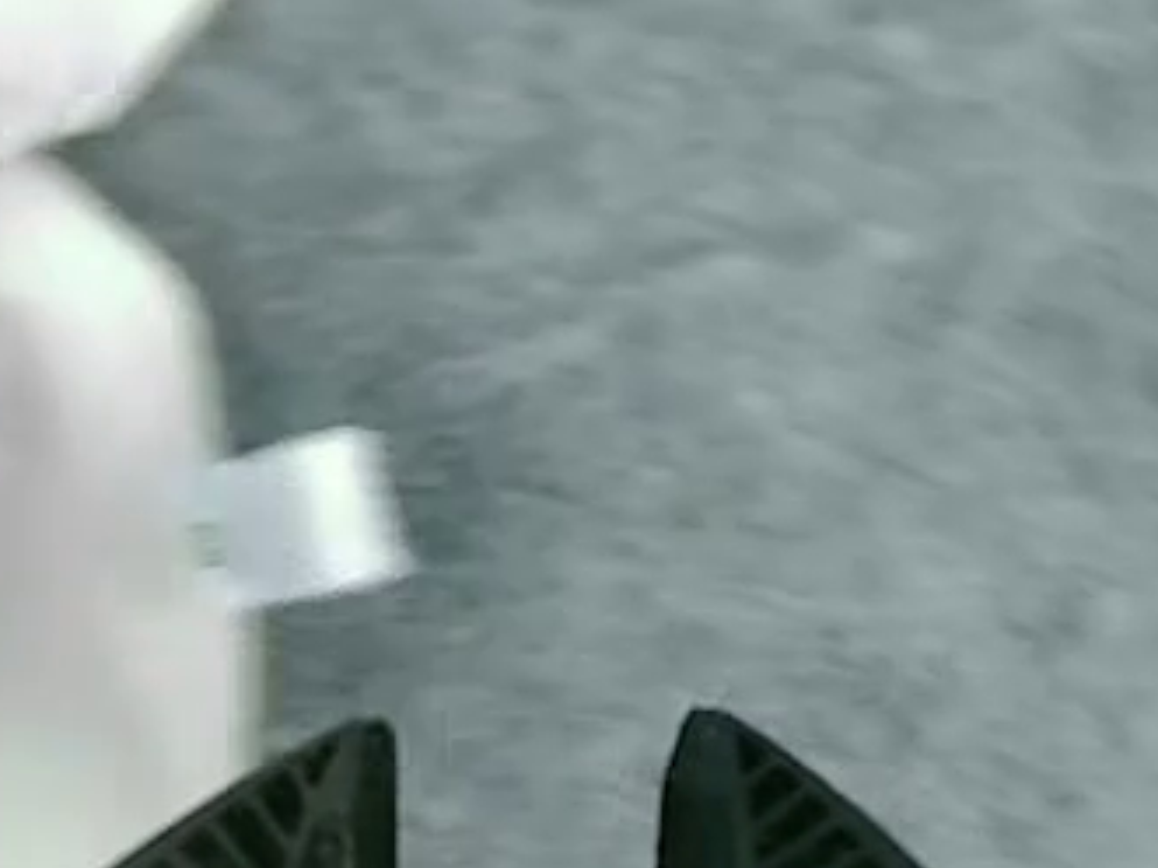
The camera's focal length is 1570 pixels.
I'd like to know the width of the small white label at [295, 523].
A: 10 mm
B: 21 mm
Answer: B: 21 mm
